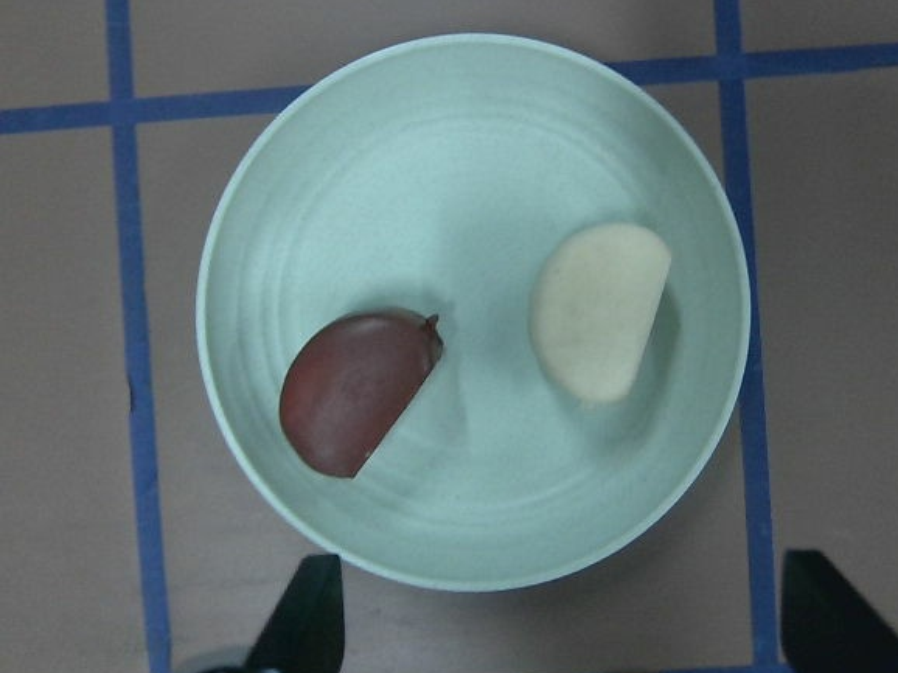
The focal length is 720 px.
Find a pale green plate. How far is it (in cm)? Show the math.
Pixel: (420, 184)
Endpoints: (473, 34), (473, 589)
Apparent size = 589 - 34 = 555 px
True size ~ 19.6 cm
Depth = focal length * true size / apparent size = 720 * 19.6 / 555 = 25.4 cm
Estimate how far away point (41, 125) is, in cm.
27.7
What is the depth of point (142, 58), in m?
0.276
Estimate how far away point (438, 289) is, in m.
0.274
